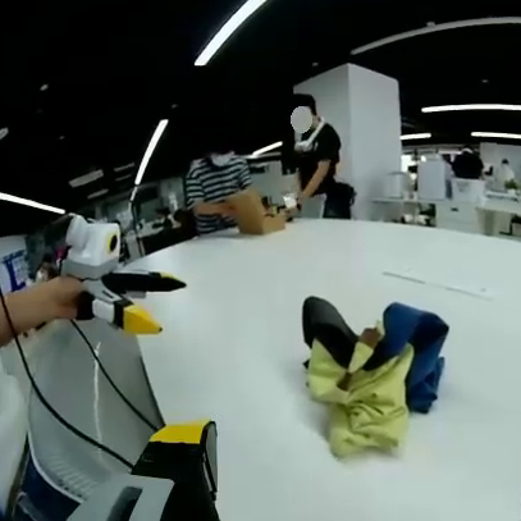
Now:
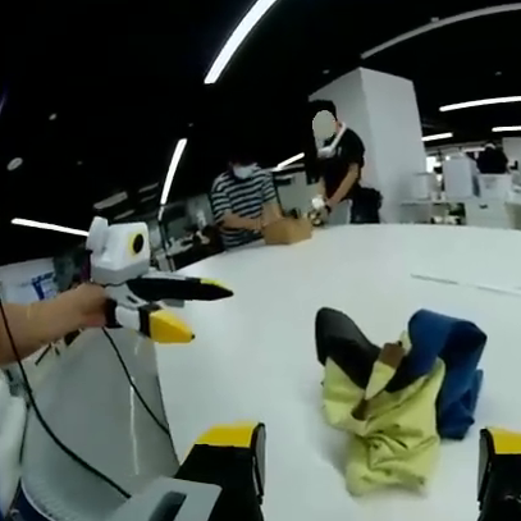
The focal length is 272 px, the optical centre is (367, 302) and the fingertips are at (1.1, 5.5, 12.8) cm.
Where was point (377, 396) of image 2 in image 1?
[357, 372]
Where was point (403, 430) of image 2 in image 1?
[379, 400]
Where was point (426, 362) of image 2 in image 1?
[398, 346]
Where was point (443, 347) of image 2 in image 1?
[412, 335]
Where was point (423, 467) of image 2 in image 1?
[396, 432]
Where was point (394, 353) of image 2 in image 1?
[373, 337]
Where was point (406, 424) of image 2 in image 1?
[382, 394]
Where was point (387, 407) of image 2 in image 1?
[364, 382]
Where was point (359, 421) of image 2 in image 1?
[343, 391]
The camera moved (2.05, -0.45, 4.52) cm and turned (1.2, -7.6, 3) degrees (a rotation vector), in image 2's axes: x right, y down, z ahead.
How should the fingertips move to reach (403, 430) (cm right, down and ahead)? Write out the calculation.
In image 1: (379, 400)
Lens distortion: too large to triangulate
Estimated depth ~ 19.5 cm
Right of the camera ~ 2.9 cm
Down from the camera ~ 10.1 cm
From the fingertips = (right, down, depth) - fingertips = (2.9, 10.1, 19.5) - (1.1, 5.5, 12.8) = (1.8, 4.6, 6.7) cm
Between the fingers? no
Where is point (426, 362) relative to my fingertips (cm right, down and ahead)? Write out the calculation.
In image 1: (398, 346)
Lens distortion: too large to triangulate
Estimated depth ~ 23.9 cm
Right of the camera ~ 5.4 cm
Down from the camera ~ 5.5 cm
From the fingertips = (right, down, depth) - fingertips = (5.4, 5.5, 23.9) - (1.1, 5.5, 12.8) = (4.3, 0.0, 11.1) cm
Between the fingers? no
